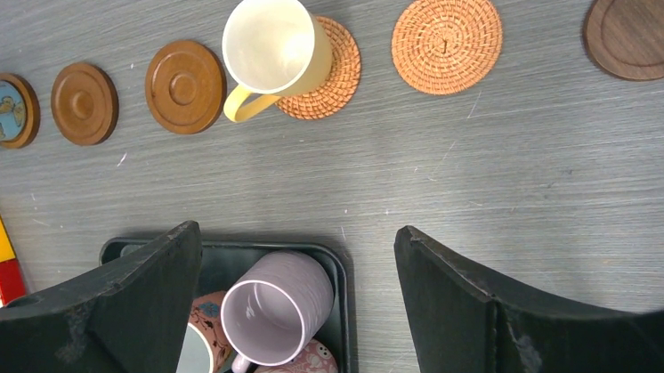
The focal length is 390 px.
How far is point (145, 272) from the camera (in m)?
0.097
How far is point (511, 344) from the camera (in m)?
0.066
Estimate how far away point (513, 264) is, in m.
0.375
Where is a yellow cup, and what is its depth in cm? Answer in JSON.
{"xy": [277, 44], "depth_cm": 37.2}
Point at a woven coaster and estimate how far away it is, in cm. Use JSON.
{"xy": [447, 39], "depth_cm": 36.3}
